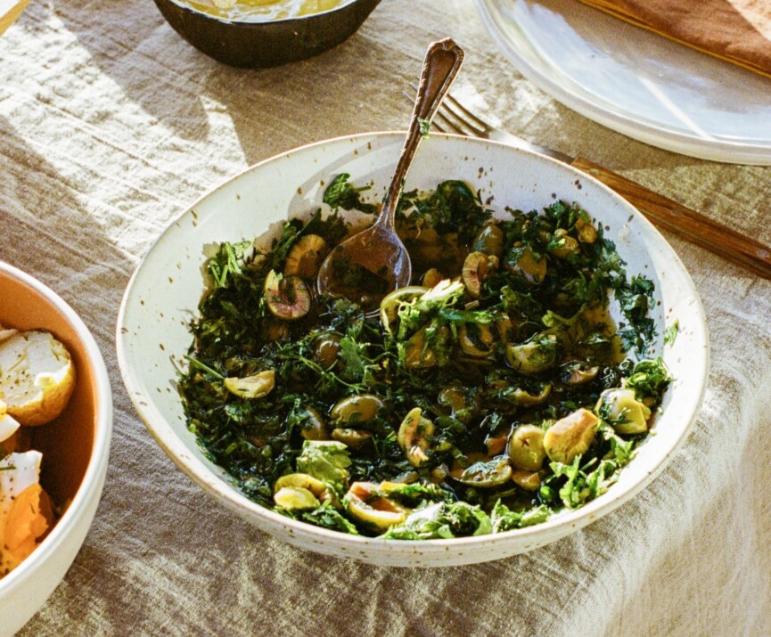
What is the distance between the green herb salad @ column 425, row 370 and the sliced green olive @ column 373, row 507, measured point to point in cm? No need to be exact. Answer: 7 centimetres.
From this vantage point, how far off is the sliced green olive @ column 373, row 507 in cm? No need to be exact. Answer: 40 centimetres.
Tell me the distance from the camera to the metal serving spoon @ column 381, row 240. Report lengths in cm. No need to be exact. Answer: 49 centimetres.
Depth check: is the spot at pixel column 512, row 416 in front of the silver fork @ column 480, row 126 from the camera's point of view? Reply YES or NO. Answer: YES.
